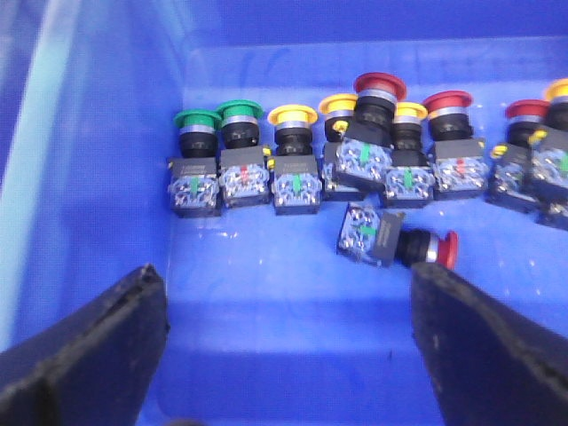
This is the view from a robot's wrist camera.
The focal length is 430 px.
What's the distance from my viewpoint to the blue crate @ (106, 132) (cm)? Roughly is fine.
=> 24 centimetres
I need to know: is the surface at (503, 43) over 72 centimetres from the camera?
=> No
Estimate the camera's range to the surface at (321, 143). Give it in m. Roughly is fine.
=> 0.34 metres
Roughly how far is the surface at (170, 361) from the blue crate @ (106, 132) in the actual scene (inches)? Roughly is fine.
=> 6 inches
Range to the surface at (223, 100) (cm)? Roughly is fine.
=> 36 centimetres
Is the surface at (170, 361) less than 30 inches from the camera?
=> Yes
